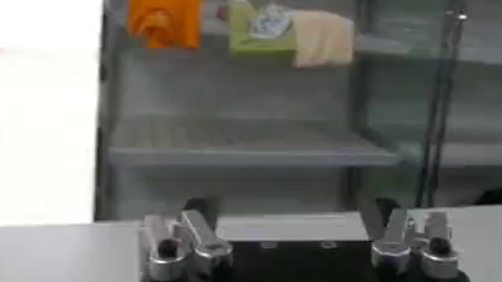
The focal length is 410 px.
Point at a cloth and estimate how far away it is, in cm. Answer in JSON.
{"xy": [162, 18], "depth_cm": 104.5}
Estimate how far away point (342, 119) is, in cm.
168.8
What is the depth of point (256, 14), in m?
1.144
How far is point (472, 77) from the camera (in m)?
1.875
